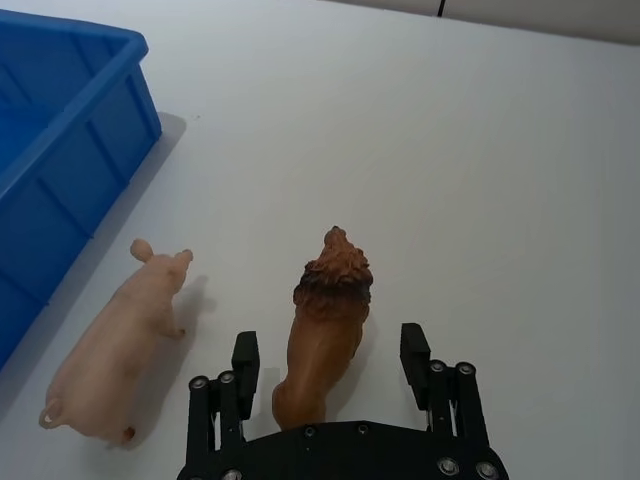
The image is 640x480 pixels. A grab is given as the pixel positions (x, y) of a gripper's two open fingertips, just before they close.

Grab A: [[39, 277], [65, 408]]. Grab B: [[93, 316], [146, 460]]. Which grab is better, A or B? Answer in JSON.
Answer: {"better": "B", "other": "finger_hits_object"}

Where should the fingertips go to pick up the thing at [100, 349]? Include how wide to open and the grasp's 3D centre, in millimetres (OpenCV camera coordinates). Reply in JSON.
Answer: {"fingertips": [[93, 310], [191, 387]], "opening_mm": 68, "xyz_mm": [-86, 51, 188]}

